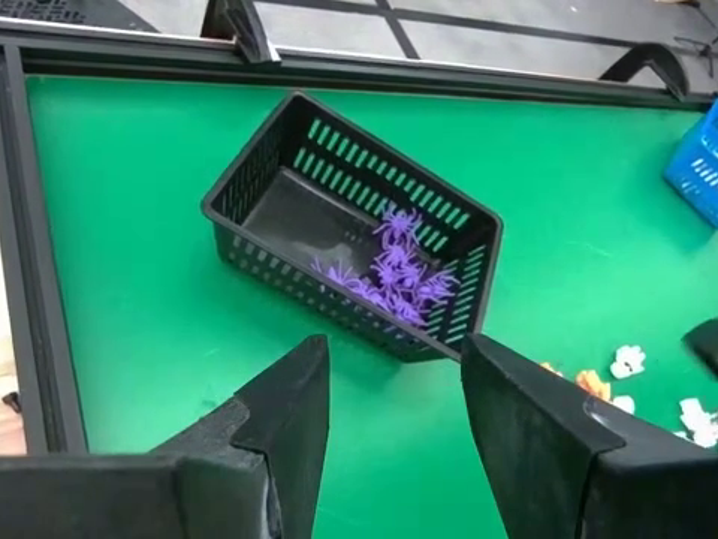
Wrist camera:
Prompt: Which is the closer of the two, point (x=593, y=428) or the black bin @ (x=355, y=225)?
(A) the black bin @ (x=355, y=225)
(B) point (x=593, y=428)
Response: B

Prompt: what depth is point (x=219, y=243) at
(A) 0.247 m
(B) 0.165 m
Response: A

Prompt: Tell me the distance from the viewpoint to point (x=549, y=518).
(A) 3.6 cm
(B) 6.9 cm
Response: B

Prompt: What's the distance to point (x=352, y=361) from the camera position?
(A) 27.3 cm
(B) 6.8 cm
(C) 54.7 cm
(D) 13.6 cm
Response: A

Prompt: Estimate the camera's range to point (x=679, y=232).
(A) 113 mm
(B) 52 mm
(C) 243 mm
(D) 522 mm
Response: D

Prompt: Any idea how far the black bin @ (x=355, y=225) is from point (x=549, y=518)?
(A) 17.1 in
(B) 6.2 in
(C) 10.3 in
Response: C

